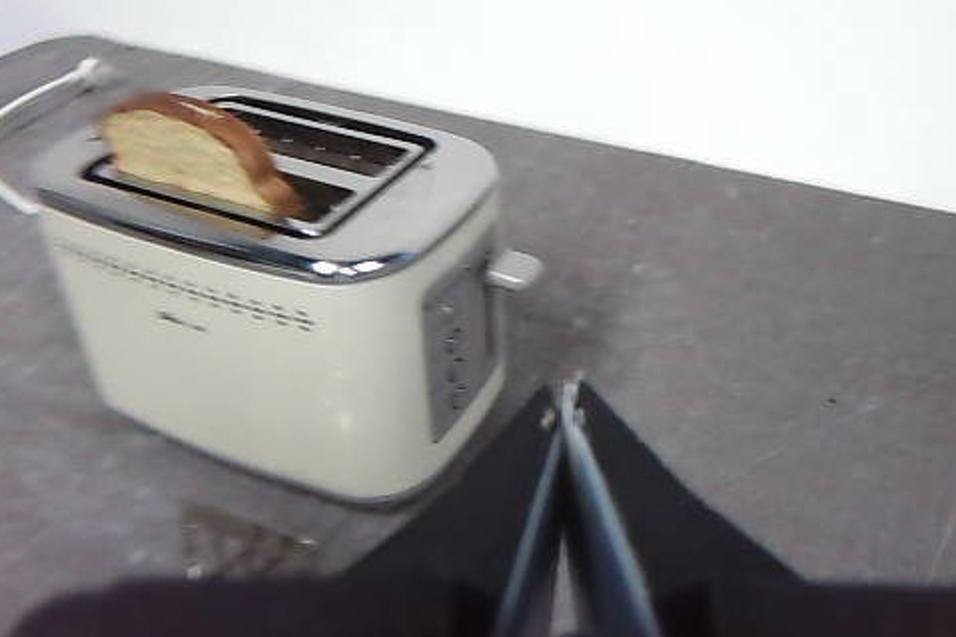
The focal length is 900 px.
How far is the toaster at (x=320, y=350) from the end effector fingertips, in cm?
~34.6 centimeters

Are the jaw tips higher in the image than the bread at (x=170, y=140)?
no

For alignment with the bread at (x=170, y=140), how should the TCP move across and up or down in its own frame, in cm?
left: 20.0 centimeters and down: 5.0 centimeters

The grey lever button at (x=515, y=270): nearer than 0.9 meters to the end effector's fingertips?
yes

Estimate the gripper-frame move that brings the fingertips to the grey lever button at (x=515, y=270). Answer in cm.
left: 2.7 centimeters, down: 12.7 centimeters and forward: 35.0 centimeters

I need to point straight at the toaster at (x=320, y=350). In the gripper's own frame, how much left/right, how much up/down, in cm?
left: 12.1 centimeters and down: 14.4 centimeters

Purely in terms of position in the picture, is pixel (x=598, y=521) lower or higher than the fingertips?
lower

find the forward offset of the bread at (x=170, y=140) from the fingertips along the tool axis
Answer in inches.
~13.4 inches

